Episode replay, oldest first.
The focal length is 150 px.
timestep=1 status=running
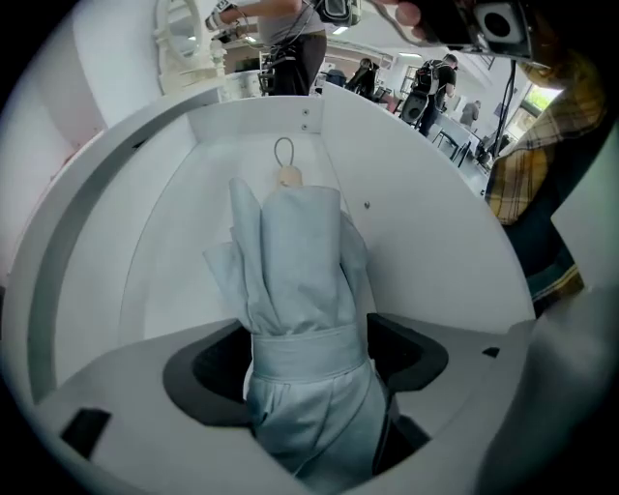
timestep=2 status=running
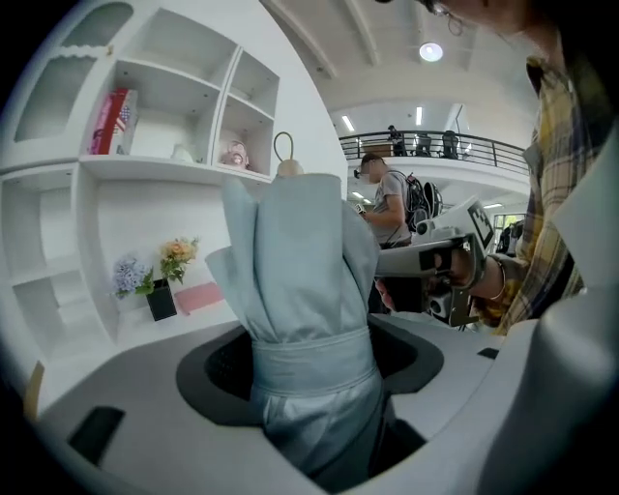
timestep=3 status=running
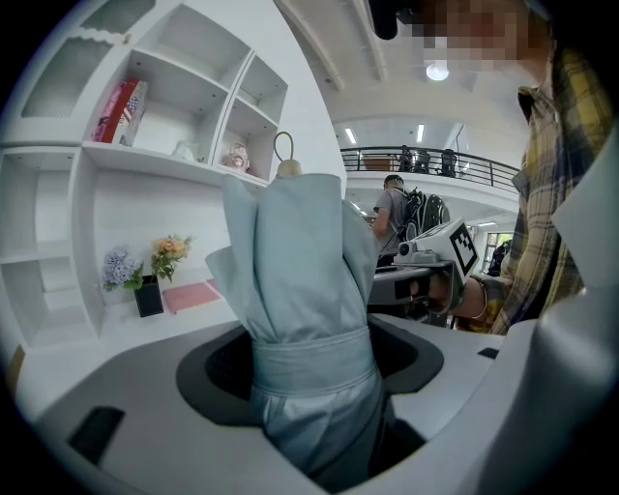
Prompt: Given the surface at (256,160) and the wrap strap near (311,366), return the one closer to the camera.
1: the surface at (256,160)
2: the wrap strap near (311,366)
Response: 2: the wrap strap near (311,366)

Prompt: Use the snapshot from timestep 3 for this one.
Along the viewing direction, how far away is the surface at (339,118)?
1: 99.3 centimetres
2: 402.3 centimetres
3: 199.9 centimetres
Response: 2: 402.3 centimetres

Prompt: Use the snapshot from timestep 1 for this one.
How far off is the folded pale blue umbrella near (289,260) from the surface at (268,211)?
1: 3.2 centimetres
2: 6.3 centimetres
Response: 1: 3.2 centimetres

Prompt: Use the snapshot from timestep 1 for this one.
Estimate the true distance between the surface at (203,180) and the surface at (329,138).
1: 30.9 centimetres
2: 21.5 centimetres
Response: 2: 21.5 centimetres

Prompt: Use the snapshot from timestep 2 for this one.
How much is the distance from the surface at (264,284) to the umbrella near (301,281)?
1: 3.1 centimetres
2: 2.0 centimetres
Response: 2: 2.0 centimetres

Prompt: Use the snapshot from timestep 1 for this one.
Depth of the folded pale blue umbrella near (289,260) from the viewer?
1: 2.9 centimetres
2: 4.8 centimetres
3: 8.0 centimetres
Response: 3: 8.0 centimetres

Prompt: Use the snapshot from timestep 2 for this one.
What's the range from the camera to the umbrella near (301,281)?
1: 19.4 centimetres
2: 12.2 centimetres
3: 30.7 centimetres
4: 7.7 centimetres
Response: 4: 7.7 centimetres

